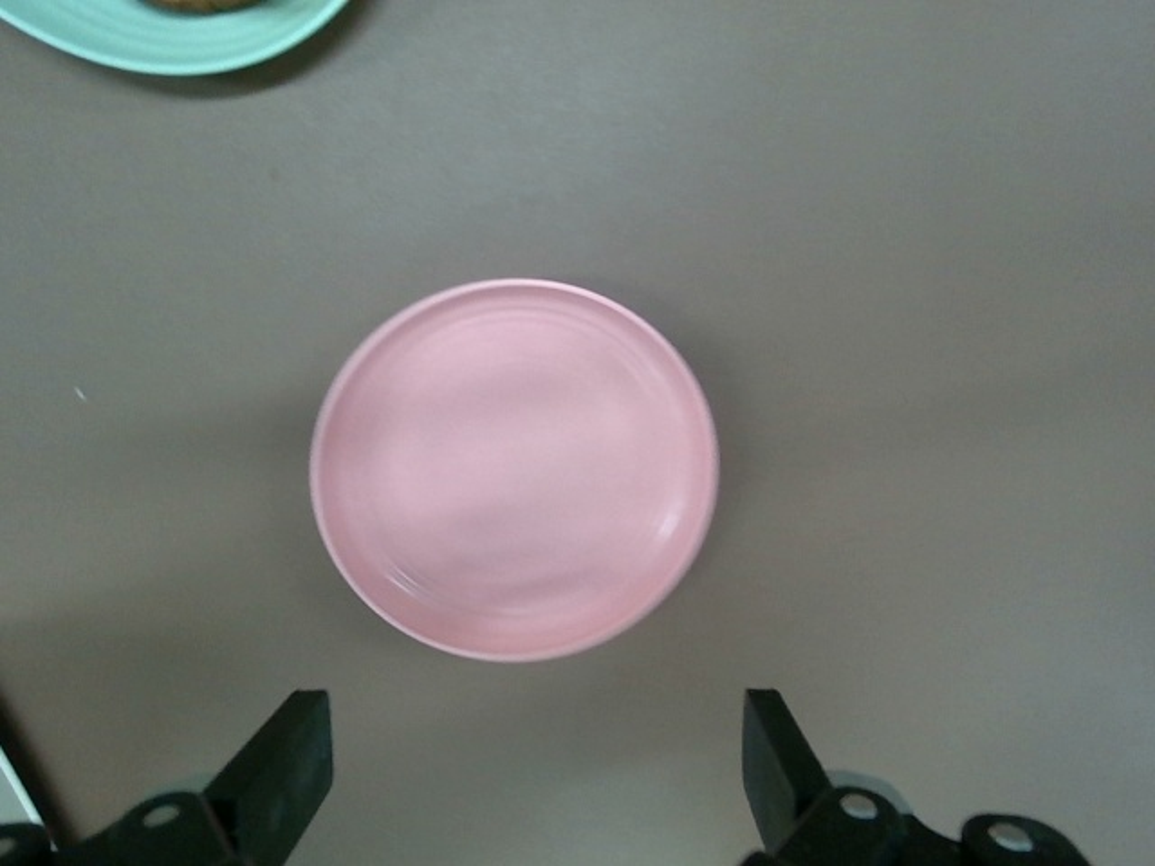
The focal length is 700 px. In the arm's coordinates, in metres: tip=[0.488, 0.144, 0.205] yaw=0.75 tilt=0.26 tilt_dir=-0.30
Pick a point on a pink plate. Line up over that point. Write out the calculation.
Pink plate: at (515, 468)
Spot straight below the gripper: (509, 440)
Offset right in the picture ≈ 0.003 m
Offset up in the picture ≈ -0.015 m
Picture right, in the arm's axes = (cos(yaw), sin(yaw)) = (cos(0.75), sin(0.75)) = (0.732, 0.682)
Picture up, in the arm's axes = (-sin(yaw), cos(yaw)) = (-0.682, 0.732)
Move = offset right × picture right + offset up × picture up = 0.003 × (0.732, 0.682) + (-0.015) × (-0.682, 0.732) = (0.012, -0.009) m
Goal = tip + move = (0.488, 0.144) + (0.012, -0.009) = (0.500, 0.135) m
Length of the move = √(0.012² + (-0.009)²) = 0.015 m
Already lined up (within 0.02 m)? 0.015 < 0.02, so yes
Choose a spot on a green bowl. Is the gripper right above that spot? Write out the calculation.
Green bowl: at (127, 35)
Spot straight below the gripper: (509, 440)
Offset right in the picture ≈ -0.144 m
Offset up in the picture ≈ 0.183 m
Picture right, in the arm's axes = (cos(yaw), sin(yaw)) = (cos(0.75), sin(0.75)) = (0.732, 0.682)
Picture up, in the arm's axes = (-sin(yaw), cos(yaw)) = (-0.682, 0.732)
Move = offset right × picture right + offset up × picture up = -0.144 × (0.732, 0.682) + 0.183 × (-0.682, 0.732) = (-0.230, 0.036) m
Goal = tip + move = (0.488, 0.144) + (-0.230, 0.036) = (0.258, 0.180) m
Length of the move = √((-0.230)² + 0.036²) = 0.233 m
Lined up (within 0.02 m)? 0.233 ≥ 0.02, so no
